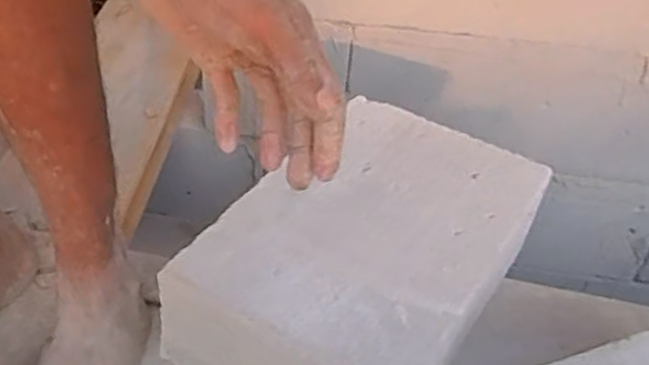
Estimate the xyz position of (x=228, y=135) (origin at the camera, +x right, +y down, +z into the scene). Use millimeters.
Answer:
(-60, -28, 431)

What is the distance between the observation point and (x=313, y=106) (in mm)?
359

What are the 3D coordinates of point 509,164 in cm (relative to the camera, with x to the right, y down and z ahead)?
(16.1, -1.5, 65.3)

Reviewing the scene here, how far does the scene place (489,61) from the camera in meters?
0.97

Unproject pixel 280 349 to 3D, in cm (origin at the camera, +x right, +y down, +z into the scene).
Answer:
(-3.2, 11.7, 49.2)

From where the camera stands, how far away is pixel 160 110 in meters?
0.97

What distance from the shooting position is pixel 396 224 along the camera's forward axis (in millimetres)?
586

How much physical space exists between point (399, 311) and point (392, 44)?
519mm

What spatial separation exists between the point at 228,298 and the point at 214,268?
0.098 ft

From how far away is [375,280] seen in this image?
53.5 centimetres

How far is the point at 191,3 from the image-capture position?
13.60 inches

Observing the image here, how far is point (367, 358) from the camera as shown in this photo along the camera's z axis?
478 mm

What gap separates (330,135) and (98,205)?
0.717 ft

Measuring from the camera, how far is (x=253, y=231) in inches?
21.96

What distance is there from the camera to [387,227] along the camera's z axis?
1.906 ft

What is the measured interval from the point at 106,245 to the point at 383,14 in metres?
0.51
